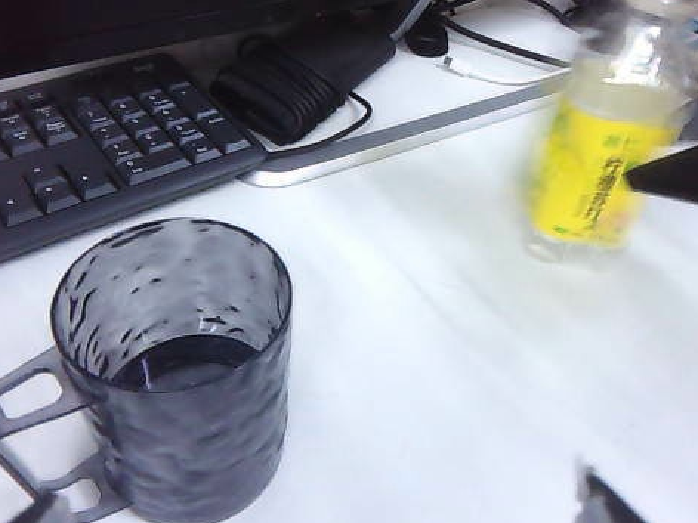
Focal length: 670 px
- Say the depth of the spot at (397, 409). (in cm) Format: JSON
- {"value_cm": 31.3}
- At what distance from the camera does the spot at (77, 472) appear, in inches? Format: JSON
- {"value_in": 10.7}
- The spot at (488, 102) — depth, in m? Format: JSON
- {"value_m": 0.495}
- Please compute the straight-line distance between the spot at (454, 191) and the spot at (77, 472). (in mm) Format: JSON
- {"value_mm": 266}
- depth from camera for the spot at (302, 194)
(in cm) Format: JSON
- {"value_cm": 41.6}
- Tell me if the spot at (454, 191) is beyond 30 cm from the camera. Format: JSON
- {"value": true}
